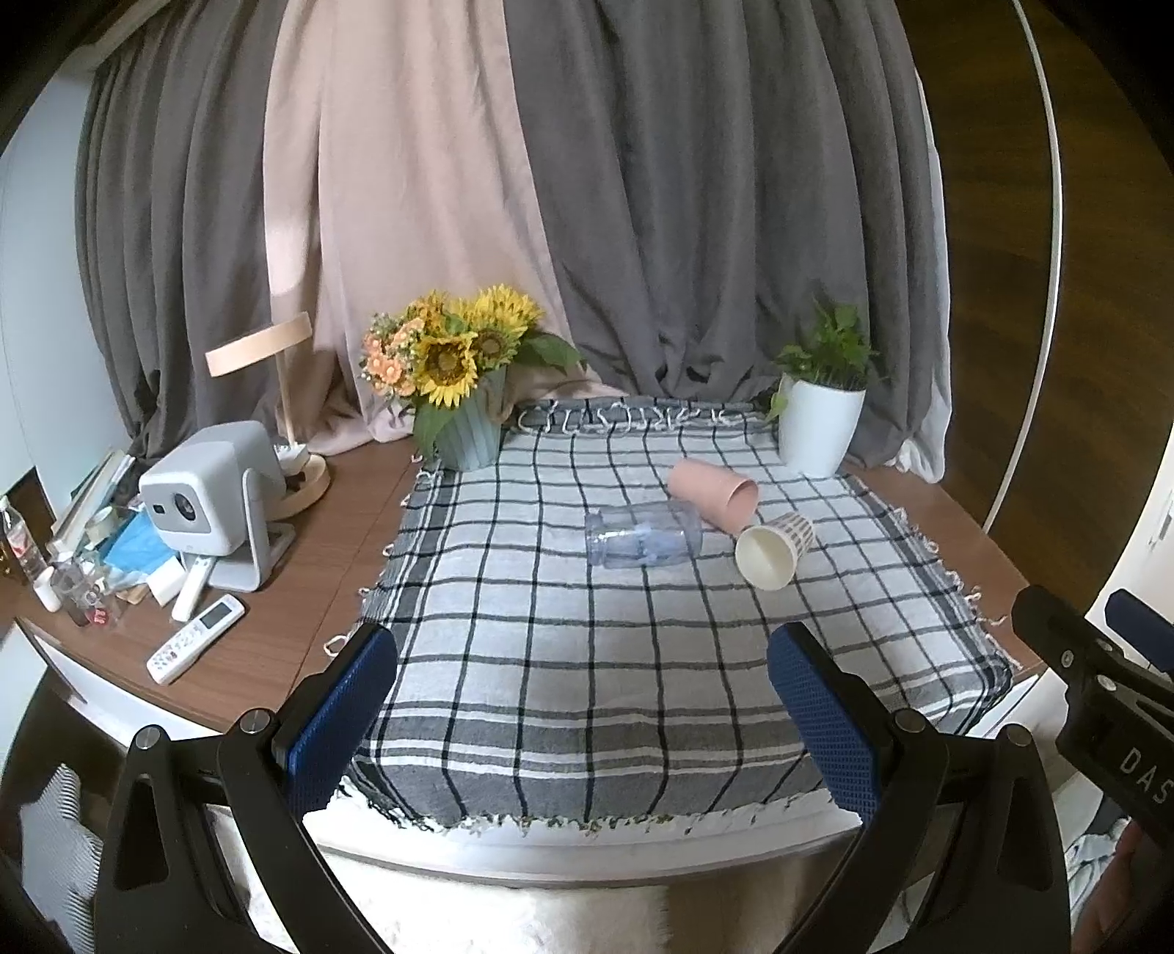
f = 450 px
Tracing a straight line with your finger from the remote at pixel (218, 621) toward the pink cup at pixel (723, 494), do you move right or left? right
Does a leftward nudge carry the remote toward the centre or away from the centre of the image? away from the centre
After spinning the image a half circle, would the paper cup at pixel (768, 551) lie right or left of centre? left
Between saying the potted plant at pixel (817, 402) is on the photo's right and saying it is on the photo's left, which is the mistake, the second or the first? the second
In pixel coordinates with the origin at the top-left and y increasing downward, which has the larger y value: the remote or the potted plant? the remote
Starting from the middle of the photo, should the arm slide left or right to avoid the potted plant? left
